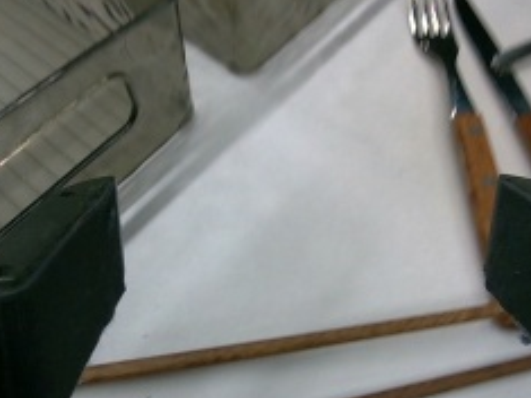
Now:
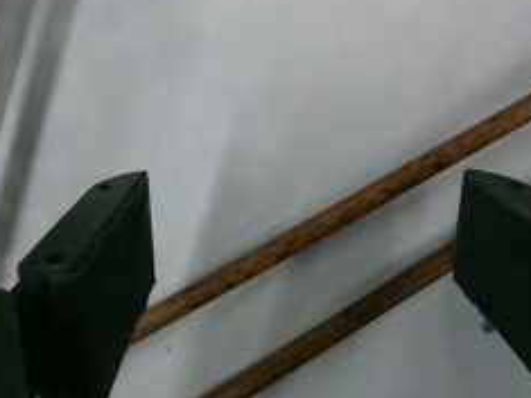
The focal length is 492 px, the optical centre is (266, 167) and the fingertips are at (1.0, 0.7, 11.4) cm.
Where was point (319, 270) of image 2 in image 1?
[290, 378]
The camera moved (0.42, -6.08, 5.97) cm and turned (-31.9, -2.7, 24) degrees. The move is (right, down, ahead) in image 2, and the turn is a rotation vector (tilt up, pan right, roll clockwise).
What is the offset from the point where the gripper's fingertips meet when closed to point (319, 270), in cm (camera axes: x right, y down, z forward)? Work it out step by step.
Same point in image 1: (290, 378)
Lens distortion: small
With the camera's turn undone = (290, 378) rotated by (31.9, 2.7, -24) degrees = (334, 69)
Shift in y = 69 - 270 = -201 px
Pixels from centre = 69 - 167 = -98 px
Depth = (focal length · move down - pixels from centre · move ahead) / shift = (492 · (-6.08) - (-98) · 5.97) / (-201) = (-2991.36 - (-585.06)) / (-201) = -2406.3 / (-201) = 12.0 cm
Right of the camera = (x - centre x) · depth / focal length = (319 - 266) · 12.0 / 492 = 1.3 cm
Down from the camera = (y - centre y) · depth / focal length = (270 - 167) · 12.0 / 492 = 2.5 cm
Offset = (right, down, depth) - fingertips = (1.3, 2.5, 12.0) - (1.0, 0.7, 11.4) = (0.3, 1.8, 0.6) cm
If I closed now, would that point be between the fingertips? no
